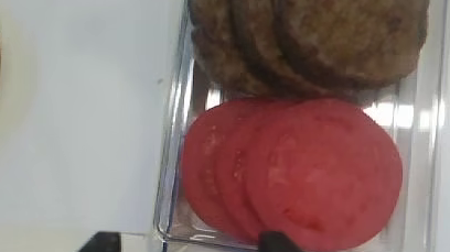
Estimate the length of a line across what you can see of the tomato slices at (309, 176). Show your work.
Real size ≈ 11.6 cm
Endpoints: (181, 176), (402, 176)
Size in pixels = 402 - 181 = 221 px
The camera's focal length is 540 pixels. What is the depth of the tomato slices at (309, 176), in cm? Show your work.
Distance = focal length · real size / size in pixels = 540 · 11.6 / 221 = 28.3 cm
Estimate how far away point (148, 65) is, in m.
0.344
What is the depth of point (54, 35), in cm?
36.5
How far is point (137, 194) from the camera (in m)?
0.331
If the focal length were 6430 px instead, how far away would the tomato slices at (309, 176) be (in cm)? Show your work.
Distance = focal length · real size / size in pixels = 6430 · 11.6 / 221 = 337.5 cm
